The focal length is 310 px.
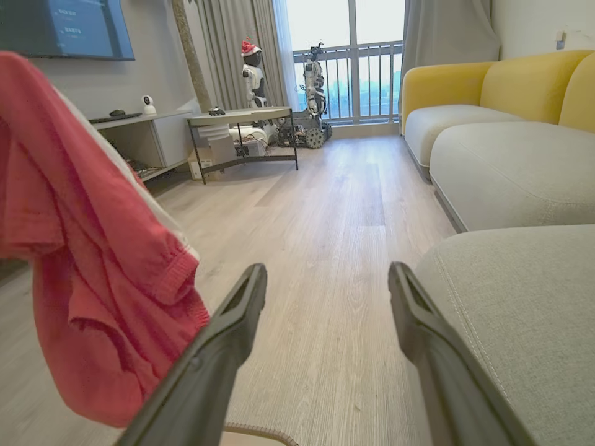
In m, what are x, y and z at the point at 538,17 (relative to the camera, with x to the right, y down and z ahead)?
(1.732, -1.483, 2.018)

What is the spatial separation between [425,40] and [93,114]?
3040mm

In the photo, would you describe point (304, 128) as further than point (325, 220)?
Yes

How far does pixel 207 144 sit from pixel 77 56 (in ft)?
3.023

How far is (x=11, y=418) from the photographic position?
2.359 ft

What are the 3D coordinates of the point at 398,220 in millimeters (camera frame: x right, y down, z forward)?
(465, -11, 1389)

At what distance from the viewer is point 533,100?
155.7cm

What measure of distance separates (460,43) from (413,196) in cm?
226.7

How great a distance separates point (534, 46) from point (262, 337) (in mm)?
2775

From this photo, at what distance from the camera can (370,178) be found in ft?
6.699

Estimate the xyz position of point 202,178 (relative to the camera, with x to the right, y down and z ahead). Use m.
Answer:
(-0.685, -0.326, 2.323)

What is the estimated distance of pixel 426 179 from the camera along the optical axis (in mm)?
1844

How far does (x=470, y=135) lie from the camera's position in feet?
3.940

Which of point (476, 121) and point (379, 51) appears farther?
point (379, 51)

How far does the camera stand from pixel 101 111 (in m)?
2.196

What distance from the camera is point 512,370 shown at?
0.849 ft

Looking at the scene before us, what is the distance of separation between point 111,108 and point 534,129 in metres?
2.562

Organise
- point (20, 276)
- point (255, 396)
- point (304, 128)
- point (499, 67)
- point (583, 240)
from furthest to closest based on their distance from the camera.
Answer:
point (304, 128) > point (499, 67) > point (20, 276) > point (255, 396) > point (583, 240)

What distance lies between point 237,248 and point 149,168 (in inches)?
48.93

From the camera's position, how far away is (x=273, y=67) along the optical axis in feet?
11.381

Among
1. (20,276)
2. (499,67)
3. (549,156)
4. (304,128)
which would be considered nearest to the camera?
(549,156)

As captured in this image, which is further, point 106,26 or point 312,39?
point 312,39

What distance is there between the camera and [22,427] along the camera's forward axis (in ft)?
2.264
